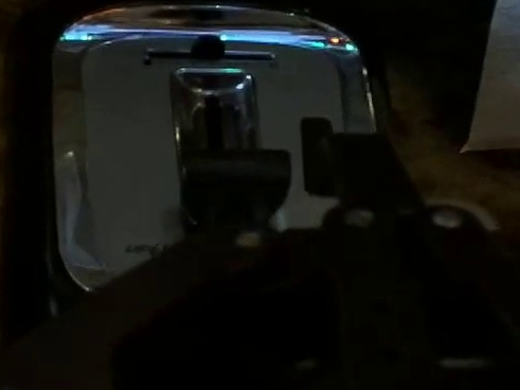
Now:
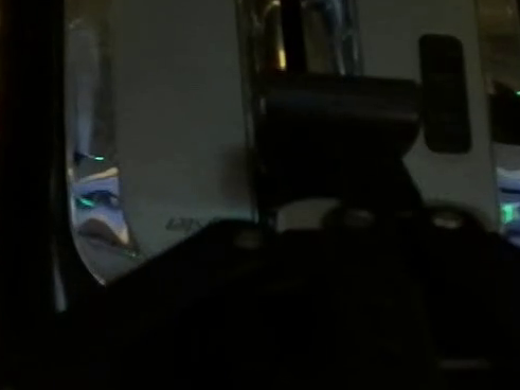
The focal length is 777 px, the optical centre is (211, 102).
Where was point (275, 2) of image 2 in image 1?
[200, 104]
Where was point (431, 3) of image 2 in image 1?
[309, 97]
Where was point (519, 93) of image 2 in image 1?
hidden
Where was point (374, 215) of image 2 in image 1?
on the gripper
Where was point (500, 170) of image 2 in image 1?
hidden
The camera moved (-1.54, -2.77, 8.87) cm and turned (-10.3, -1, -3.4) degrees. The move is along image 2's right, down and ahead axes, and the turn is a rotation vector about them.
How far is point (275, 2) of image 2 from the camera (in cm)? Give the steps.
Same point in image 1: (200, 104)
Lens distortion: small
Corrected for the turn = (200, 104) rotated by (10.3, 1, 3.4) degrees = (218, -37)
Disparity in x = 218 - 275 = -57 px
Pixels from centre = 218 - 211 = 7 px
Depth = (focal length · move right - pixels from centre · move ahead) / disparity = (777 · (-1.54) - 7 · 8.87) / (-57) = (-1196.58 - 62.09) / (-57) = -1258.67 / (-57) = 22.1 cm
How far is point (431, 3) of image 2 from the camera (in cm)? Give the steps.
Same point in image 1: (309, 97)
Lens distortion: small
Corrected for the turn = (309, 97) rotated by (10.3, 1, 3.4) degrees = (329, -38)
Disparity in x = 329 - 431 = -102 px
Pixels from centre = 329 - 211 = 118 px
Depth = (focal length · move right - pixels from centre · move ahead) / disparity = (777 · (-1.54) - 118 · 8.87) / (-102) = (-1196.58 - 1046.66) / (-102) = -2243.24 / (-102) = 22.0 cm
